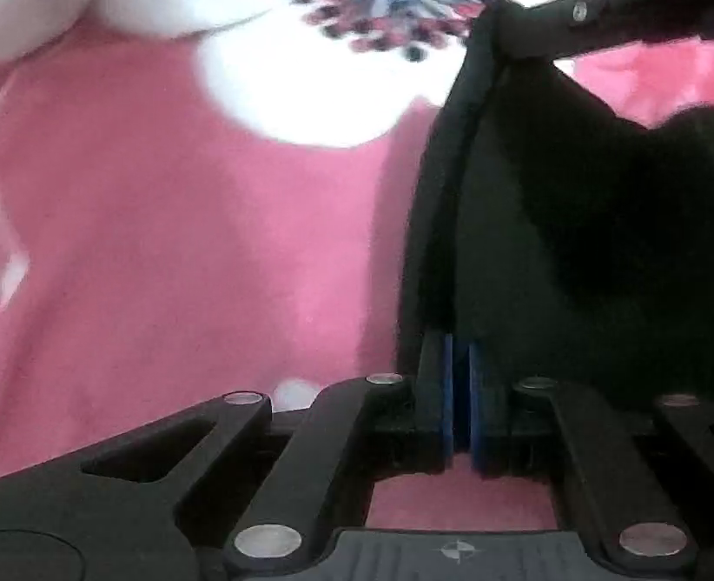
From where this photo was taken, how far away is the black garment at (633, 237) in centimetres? 25.0 cm
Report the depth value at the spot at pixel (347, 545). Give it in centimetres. 7.0 cm
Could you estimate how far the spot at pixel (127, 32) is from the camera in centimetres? 27.6 cm
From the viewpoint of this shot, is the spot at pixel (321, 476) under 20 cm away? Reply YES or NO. YES
